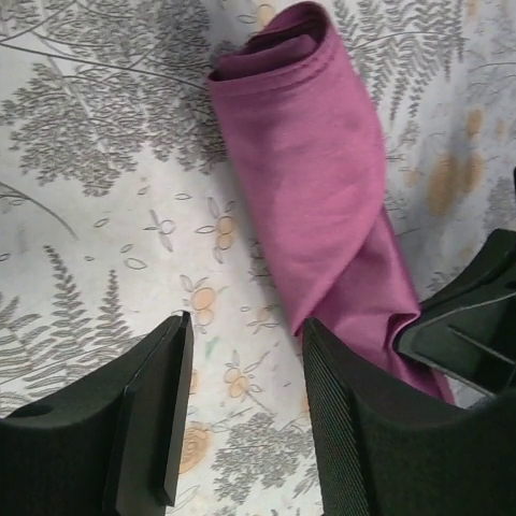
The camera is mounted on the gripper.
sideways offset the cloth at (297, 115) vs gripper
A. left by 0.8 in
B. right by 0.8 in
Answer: B. right by 0.8 in
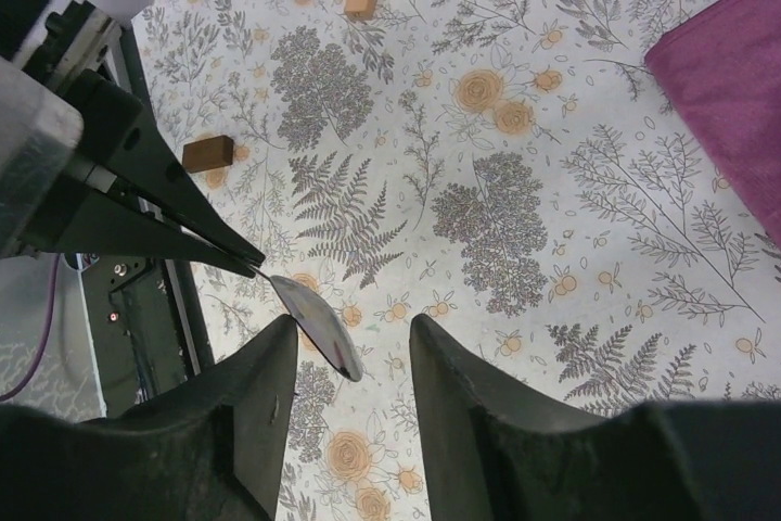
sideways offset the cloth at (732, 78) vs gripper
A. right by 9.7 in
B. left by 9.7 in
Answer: A. right by 9.7 in
